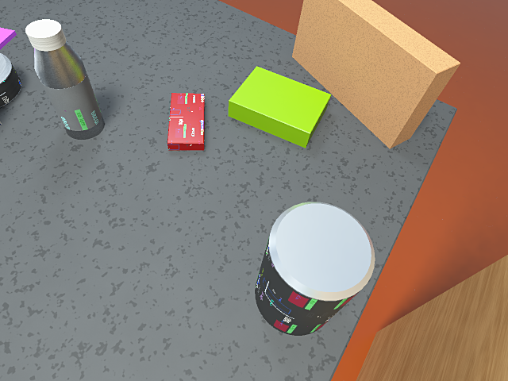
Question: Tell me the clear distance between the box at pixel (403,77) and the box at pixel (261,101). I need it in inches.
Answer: around 1 inch

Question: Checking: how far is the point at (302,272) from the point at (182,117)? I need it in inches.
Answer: around 11 inches

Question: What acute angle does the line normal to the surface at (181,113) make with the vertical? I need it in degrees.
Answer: around 0 deg

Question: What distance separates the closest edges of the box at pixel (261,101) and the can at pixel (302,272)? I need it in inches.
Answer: around 6 inches

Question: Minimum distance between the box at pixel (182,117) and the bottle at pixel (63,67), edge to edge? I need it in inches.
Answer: around 3 inches

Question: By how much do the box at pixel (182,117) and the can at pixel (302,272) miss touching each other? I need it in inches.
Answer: around 6 inches

